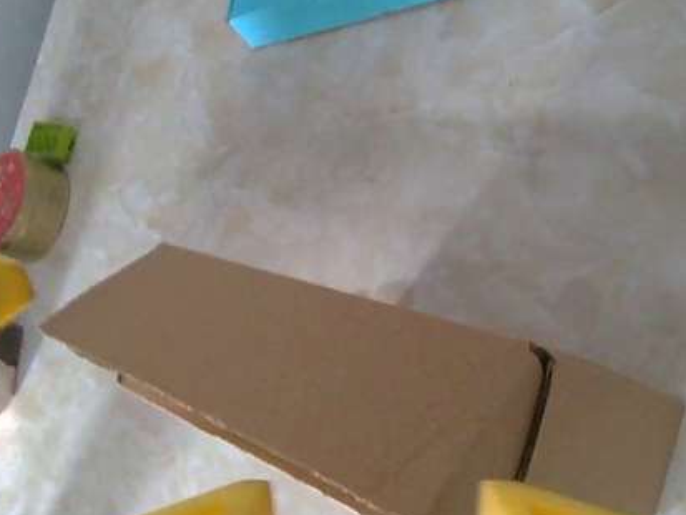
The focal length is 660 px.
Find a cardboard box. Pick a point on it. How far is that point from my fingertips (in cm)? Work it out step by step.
Where the fingertips would meet: at (378, 513), depth ≈ 9.3 cm
Cardboard box: at (391, 407), depth ≈ 14.7 cm
Ahead = object depth − fingertip depth = 14.7 − 9.3 = 5.4 cm
Right of the fingertips ≈ 0.3 cm
Down from the fingertips ≈ -0.4 cm
Total distance = √(ahead² + right² + down²) = √(5.4² + 0.3² + (-0.4)²) = 5.4 cm
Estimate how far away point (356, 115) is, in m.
0.402
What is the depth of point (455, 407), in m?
0.141
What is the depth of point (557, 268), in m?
0.305
